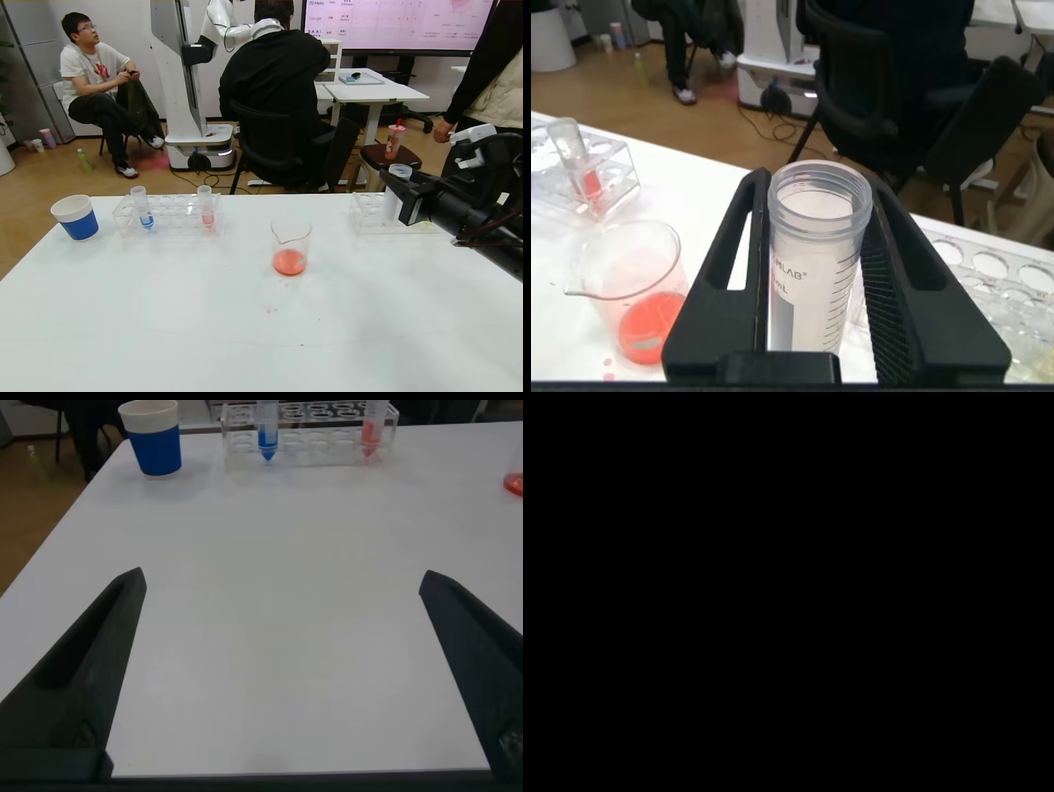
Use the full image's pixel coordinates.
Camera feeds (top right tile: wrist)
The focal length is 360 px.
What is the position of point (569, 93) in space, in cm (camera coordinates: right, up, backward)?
(-152.8, 70.6, -238.4)

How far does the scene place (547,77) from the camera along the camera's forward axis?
8.451ft

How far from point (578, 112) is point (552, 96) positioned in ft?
1.213

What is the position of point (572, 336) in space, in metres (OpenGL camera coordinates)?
(-0.205, -0.130, -0.321)

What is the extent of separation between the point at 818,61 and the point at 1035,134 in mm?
1535

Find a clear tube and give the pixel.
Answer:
[813, 261]

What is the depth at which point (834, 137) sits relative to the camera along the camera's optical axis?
1.158 meters

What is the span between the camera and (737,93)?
238.5 cm

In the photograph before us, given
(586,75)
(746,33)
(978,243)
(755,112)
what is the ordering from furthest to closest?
(586,75) → (755,112) → (746,33) → (978,243)

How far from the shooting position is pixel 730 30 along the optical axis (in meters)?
2.309

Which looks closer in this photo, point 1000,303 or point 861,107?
point 1000,303

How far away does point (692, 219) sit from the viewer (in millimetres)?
441

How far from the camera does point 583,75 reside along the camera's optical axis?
260.0cm

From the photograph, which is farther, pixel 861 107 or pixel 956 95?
pixel 861 107

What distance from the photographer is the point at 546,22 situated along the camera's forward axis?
248.2 centimetres

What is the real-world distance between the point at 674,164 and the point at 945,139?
64.4 centimetres

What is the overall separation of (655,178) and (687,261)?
17.1cm

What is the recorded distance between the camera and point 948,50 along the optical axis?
0.882m
